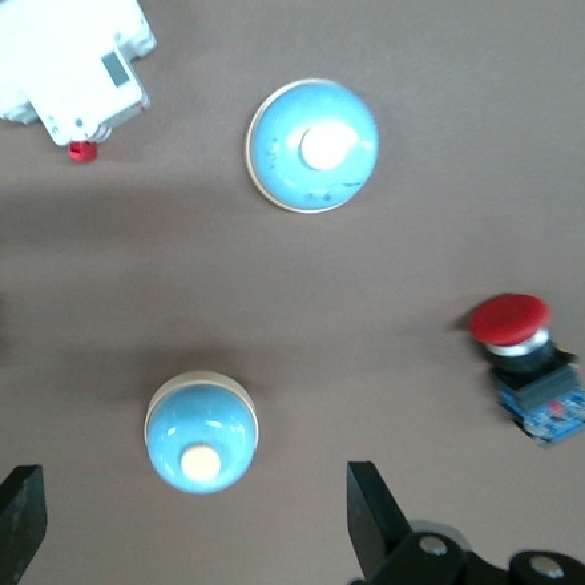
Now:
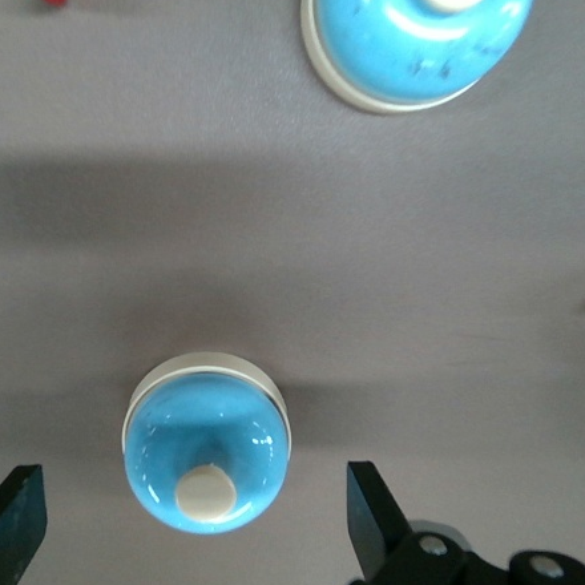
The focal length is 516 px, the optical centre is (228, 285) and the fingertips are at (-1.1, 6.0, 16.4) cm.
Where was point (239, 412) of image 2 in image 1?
[222, 410]
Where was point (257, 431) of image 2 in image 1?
[233, 422]
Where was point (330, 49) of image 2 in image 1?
[261, 181]
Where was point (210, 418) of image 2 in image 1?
[202, 414]
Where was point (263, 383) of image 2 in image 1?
[237, 390]
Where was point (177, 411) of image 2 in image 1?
[180, 411]
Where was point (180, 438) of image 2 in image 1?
[183, 428]
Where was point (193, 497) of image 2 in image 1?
[193, 466]
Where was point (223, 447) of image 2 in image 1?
[211, 433]
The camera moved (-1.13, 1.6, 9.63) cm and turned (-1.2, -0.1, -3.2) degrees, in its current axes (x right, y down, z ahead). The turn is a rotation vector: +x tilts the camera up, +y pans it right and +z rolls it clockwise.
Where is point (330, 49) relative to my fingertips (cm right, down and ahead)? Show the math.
In image 1: (261, 181)
Lens distortion: small
With the camera's turn undone = (261, 181) rotated by (1.2, 0.1, 3.2) degrees = (268, 172)
Parallax in y = 172 - 49 = 123 px
Pixels from centre = 172 - 285 = -113 px
Depth = (focal length * move down - pixels from centre * move ahead) / parallax = (516 * 1.6 - (-113) * 9.63) / 123 = (825.6 - (-1088.19)) / 123 = 1913.79 / 123 = 15.6 cm
Right of the camera = (x - centre x) * depth / focal length = (330 - 228) * 15.6 / 516 = 3.1 cm
Down from the camera = (y - centre y) * depth / focal length = (49 - 285) * 15.6 / 516 = -7.1 cm
From the fingertips = (right, down, depth) - fingertips = (3.1, -7.1, 15.6) - (-1.1, 6.0, 16.4) = (4.2, -13.1, -0.8) cm
Between the fingers? no
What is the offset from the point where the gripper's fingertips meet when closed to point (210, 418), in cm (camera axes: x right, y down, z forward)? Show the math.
In image 1: (202, 414)
Lens distortion: small
With the camera's turn undone = (202, 414) rotated by (1.2, 0.1, 3.2) degrees = (196, 401)
Parallax in y = 401 - 418 = -17 px
Pixels from centre = 401 - 285 = 116 px
Depth = (focal length * move down - pixels from centre * move ahead) / parallax = (516 * 1.6 - 116 * 9.63) / (-17) = (825.6 - 1117.08) / (-17) = -291.48 / (-17) = 17.1 cm
Right of the camera = (x - centre x) * depth / focal length = (210 - 228) * 17.1 / 516 = -0.6 cm
Down from the camera = (y - centre y) * depth / focal length = (418 - 285) * 17.1 / 516 = 4.4 cm
From the fingertips = (right, down, depth) - fingertips = (-0.6, 4.4, 17.1) - (-1.1, 6.0, 16.4) = (0.5, -1.6, 0.7) cm
Between the fingers? maybe
